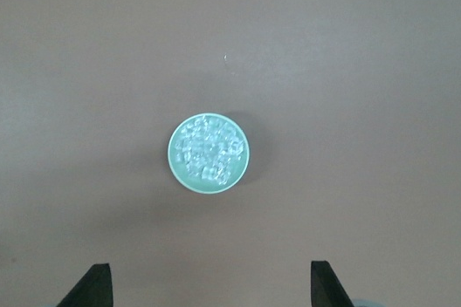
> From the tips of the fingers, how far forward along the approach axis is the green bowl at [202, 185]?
approx. 41.2 cm
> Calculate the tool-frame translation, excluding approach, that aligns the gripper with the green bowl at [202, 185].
4.0 cm left and 5.7 cm down
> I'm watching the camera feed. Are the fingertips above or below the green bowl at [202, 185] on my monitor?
below
